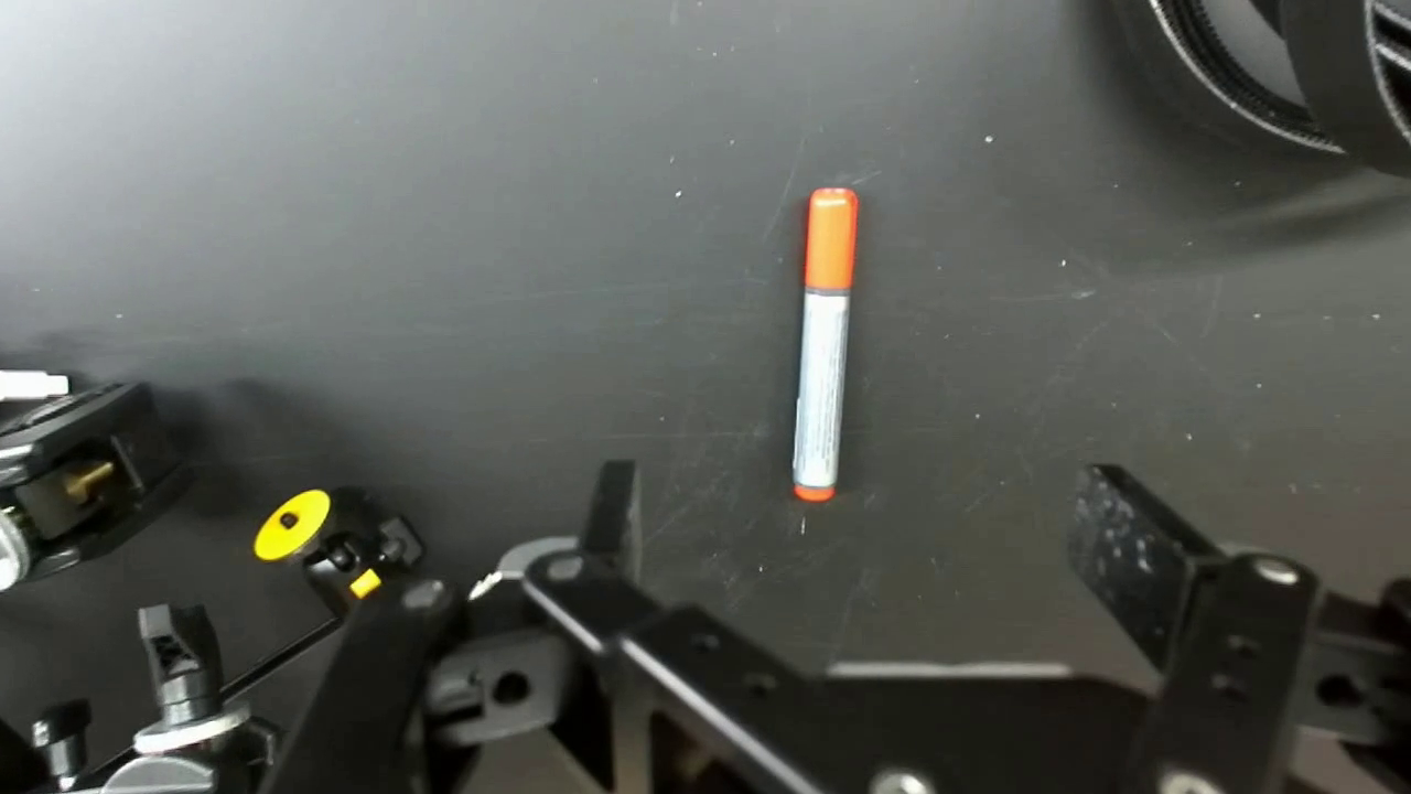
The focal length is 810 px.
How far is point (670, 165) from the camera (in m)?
0.314
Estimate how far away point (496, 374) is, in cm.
34.4
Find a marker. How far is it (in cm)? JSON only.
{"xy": [835, 200], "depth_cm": 30.4}
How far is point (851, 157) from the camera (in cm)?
31.2
